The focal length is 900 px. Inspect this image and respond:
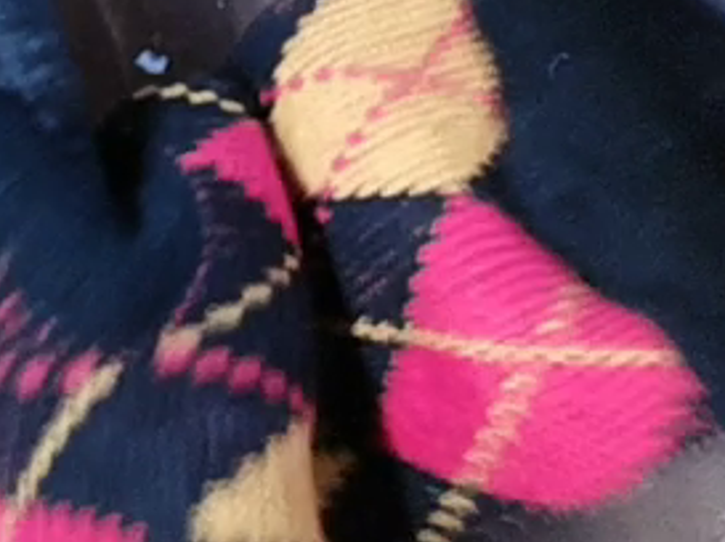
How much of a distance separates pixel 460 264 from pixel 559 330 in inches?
0.54

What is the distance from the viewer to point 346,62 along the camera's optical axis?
4.46 inches

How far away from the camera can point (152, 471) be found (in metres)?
0.09

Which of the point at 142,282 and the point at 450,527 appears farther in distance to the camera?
the point at 450,527

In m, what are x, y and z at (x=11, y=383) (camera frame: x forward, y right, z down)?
(0.092, -0.037, 0.013)

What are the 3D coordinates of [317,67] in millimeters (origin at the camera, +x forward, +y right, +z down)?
(114, -6, -26)

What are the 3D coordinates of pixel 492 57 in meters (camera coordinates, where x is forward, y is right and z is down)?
(0.115, 0.017, -0.027)

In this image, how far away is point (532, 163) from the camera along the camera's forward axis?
0.366 ft

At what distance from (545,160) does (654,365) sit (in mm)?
30

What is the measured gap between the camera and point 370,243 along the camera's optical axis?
0.355 ft

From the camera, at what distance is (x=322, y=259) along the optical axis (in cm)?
11.1

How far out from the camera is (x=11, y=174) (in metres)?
0.09

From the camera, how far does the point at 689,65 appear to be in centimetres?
12.8

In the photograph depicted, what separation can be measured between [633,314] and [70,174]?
0.07m

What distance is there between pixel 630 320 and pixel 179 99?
6.2 cm

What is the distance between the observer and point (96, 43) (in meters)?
0.14

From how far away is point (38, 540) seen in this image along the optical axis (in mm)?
90

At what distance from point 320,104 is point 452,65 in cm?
1.8

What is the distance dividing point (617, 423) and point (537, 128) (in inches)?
1.52

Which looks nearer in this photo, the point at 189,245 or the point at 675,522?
the point at 189,245
